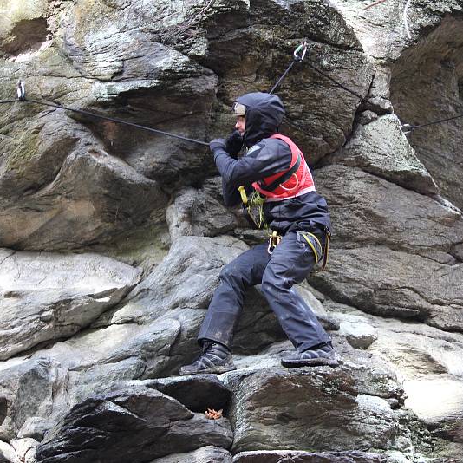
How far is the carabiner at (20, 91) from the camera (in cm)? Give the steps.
Endpoints: (21, 79), (21, 100)
Physical size ≈ 18.4 cm
Size in pixels = 100 - 79 = 21 px
Focal length ≈ 890 px
Depth = focal length * physical size / size in pixels = 890 * 18.4 / 21 = 779.8 cm
